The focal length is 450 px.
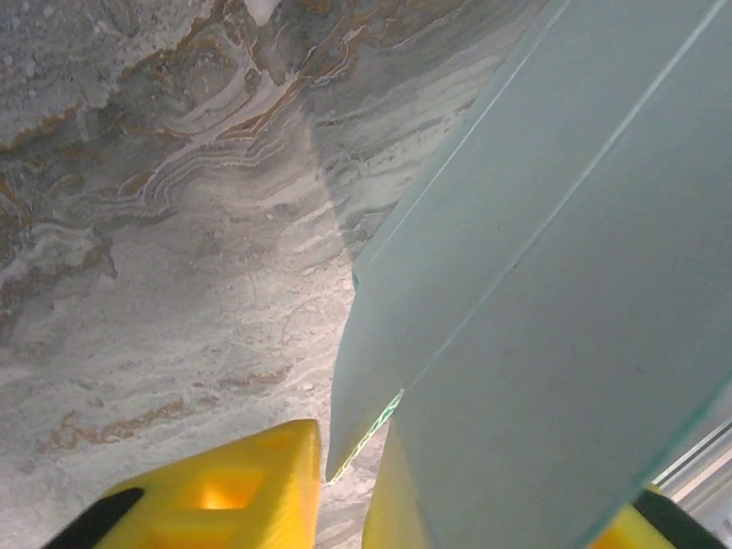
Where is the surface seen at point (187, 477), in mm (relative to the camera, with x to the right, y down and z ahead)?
(-28, 30, 67)

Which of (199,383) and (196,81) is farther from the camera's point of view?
(199,383)

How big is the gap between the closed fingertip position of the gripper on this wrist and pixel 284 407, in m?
0.143

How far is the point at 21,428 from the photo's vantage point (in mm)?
208

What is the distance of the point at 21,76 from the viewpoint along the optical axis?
17.4 cm

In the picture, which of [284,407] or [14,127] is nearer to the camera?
[14,127]

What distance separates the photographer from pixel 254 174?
0.196 meters

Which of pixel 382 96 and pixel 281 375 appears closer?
pixel 382 96

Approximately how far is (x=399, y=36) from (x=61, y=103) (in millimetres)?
141

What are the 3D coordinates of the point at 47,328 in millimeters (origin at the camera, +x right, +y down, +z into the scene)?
(-145, 24, 199)

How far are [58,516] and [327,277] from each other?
0.181m

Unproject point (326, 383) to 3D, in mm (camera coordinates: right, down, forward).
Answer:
(-23, 54, 225)

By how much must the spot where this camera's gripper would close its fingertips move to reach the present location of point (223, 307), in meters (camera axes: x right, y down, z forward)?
(-0.070, -0.020, 0.115)

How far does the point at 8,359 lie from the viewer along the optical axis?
20.0cm

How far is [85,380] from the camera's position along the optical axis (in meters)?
0.207

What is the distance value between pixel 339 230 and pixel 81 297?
0.388ft

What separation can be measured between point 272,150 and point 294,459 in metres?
0.151

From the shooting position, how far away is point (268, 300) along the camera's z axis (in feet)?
0.690

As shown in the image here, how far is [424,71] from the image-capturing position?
0.195 m

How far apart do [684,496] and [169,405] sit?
0.305 m

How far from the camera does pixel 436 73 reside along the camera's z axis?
0.196m

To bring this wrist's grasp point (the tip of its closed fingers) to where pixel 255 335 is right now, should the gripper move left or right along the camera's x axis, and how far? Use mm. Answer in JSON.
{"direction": "left", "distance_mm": 57}

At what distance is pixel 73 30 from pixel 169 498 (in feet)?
0.623

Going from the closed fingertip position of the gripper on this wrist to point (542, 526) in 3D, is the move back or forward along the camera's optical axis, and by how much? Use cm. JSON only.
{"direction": "back", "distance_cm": 3.7}

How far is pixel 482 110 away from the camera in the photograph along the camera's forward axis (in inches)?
7.49
